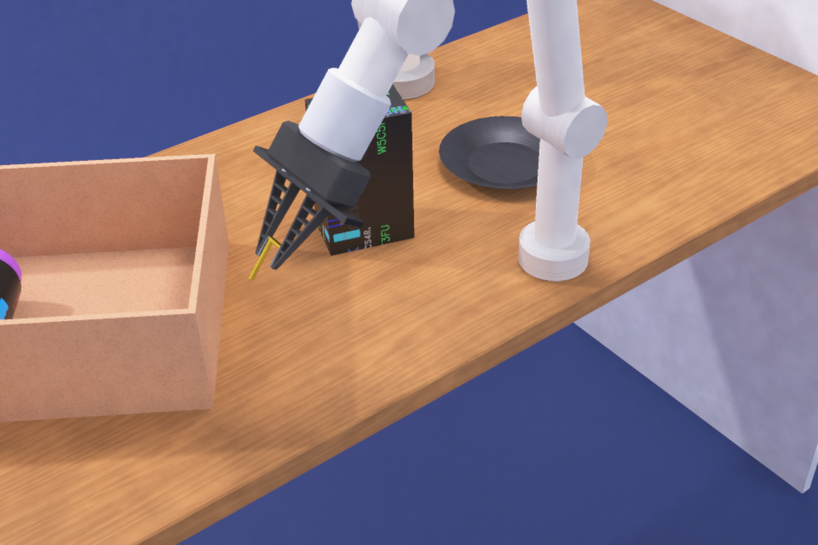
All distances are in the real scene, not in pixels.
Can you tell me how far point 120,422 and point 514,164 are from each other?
58.1 cm

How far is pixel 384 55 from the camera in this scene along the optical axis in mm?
883

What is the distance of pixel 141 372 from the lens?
1011mm

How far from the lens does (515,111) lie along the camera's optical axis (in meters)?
1.463

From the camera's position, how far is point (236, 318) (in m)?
1.147

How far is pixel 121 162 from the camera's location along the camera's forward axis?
1164 millimetres

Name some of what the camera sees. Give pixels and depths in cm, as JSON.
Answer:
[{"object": "plate", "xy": [492, 152], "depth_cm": 137.7}]

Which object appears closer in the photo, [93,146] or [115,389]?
[115,389]

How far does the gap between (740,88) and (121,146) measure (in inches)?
69.24

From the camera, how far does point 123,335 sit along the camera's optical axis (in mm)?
982

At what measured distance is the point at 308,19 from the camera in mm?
3343

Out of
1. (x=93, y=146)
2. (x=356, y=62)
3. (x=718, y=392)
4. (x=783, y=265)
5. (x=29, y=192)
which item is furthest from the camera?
(x=93, y=146)

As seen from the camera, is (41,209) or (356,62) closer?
(356,62)

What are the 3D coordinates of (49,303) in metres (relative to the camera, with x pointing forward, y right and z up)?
(1.168, -0.380, -0.033)

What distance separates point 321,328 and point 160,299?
180mm

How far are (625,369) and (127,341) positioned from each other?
1332 millimetres

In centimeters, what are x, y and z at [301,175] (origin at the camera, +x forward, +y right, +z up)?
(91.1, -8.9, 8.0)

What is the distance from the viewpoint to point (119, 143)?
9.222 ft
